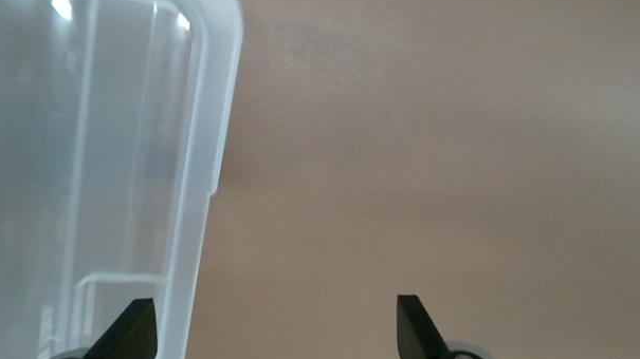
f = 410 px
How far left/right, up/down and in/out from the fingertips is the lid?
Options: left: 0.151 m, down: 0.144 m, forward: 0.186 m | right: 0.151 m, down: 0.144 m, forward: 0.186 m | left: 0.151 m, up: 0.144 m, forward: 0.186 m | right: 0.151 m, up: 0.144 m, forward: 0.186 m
left: 0.151 m, up: 0.144 m, forward: 0.186 m
